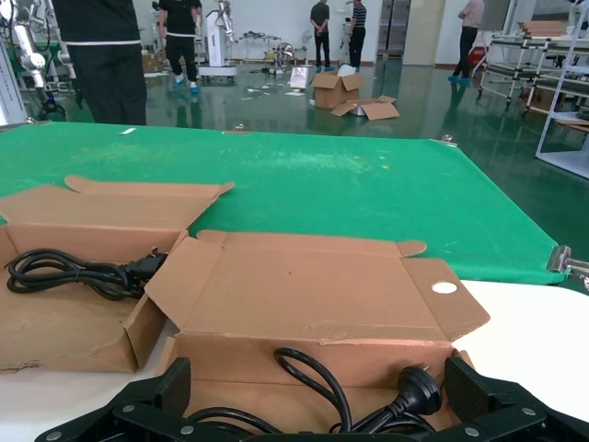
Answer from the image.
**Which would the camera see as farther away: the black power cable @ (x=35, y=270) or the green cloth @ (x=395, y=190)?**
green cloth

